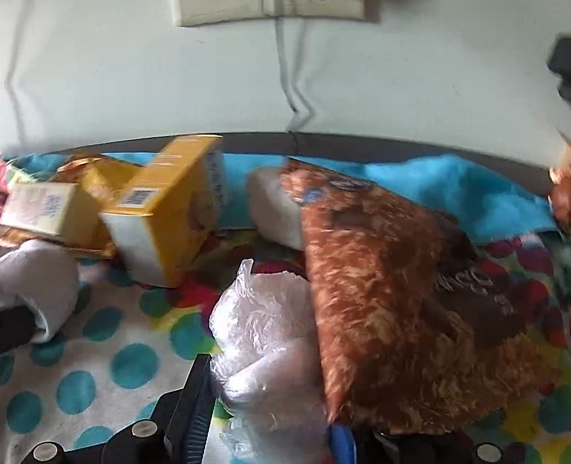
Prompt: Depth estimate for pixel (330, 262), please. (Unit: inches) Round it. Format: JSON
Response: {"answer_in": 4}

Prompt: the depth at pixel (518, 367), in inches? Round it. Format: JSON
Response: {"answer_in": 3}

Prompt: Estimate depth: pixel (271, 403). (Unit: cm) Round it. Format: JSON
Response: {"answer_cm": 8}

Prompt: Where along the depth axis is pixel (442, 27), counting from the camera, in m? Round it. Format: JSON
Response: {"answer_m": 0.24}

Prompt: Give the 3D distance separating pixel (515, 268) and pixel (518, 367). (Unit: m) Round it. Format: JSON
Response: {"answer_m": 0.12}

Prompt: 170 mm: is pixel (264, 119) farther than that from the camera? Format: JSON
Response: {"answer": true}

